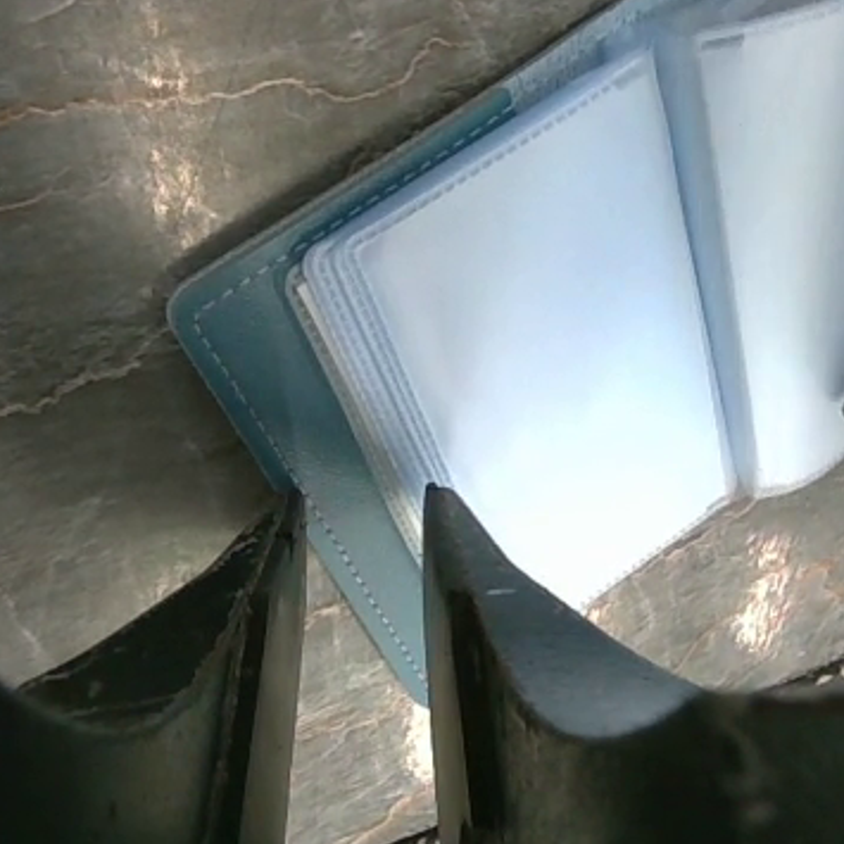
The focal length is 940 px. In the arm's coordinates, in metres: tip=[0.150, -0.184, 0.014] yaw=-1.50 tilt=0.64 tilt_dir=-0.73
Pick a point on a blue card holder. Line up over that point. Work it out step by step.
Blue card holder: pixel (234, 315)
Spot straight below the gripper: (347, 504)
Error right in the picture ≈ -0.017 m
Error up in the picture ≈ 0.036 m
Picture right, in the arm's axes = (cos(yaw), sin(yaw)) = (cos(-1.50), sin(-1.50)) = (0.071, -0.997)
Picture up, in the arm's axes = (-sin(yaw), cos(yaw)) = (0.997, 0.071)
Move = error right · picture right + error up · picture up = -0.017 · (0.071, -0.997) + 0.036 · (0.997, 0.071) = (0.035, 0.020) m
New position = tip + move = (0.150, -0.184) + (0.035, 0.020) = (0.185, -0.164) m
Distance to move = √(0.035² + 0.020²) = 0.040 m
Already lined up (within 0.02 m)? 0.040 ≥ 0.02, so no
